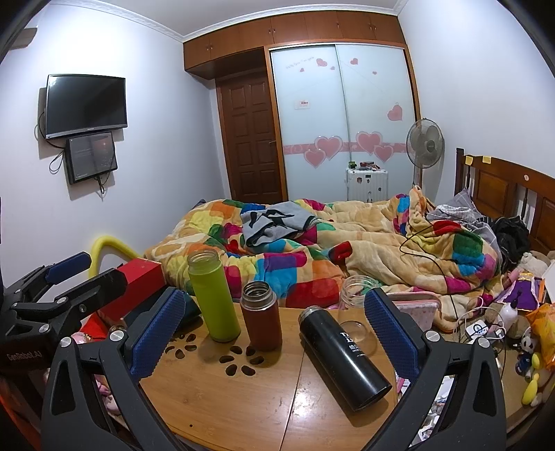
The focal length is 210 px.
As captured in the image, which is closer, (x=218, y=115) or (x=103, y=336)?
(x=103, y=336)

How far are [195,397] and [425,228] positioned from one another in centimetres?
88.1

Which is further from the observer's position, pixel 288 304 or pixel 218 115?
pixel 218 115

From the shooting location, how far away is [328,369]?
26.5cm

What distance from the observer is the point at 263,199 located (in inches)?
120.57

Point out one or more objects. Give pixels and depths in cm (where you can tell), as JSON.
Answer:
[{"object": "black flask", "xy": [345, 358], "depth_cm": 25.3}, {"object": "round wooden table", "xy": [242, 398], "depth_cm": 25.4}, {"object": "shorter brown-red flask", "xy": [261, 316], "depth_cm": 31.3}, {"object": "upright green flask", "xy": [212, 297], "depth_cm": 33.7}, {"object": "red box", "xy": [139, 281], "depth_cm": 61.3}, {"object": "clear glass jar", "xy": [356, 313]}]

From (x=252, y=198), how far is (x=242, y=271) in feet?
8.16

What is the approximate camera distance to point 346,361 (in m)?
0.25

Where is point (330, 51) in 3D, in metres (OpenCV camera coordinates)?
(0.593, -1.845, 1.580)

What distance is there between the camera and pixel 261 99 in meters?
2.48

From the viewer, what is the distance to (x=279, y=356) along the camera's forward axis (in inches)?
13.20

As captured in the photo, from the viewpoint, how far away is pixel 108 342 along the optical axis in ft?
0.19

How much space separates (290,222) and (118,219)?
4.162 feet

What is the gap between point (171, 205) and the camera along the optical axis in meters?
1.92

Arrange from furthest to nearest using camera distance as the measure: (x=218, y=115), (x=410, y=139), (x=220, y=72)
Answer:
(x=218, y=115) → (x=220, y=72) → (x=410, y=139)

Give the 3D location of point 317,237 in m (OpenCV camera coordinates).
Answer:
(0.186, 0.029, 0.878)

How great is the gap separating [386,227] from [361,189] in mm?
866

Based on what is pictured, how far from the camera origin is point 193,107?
2.18 m
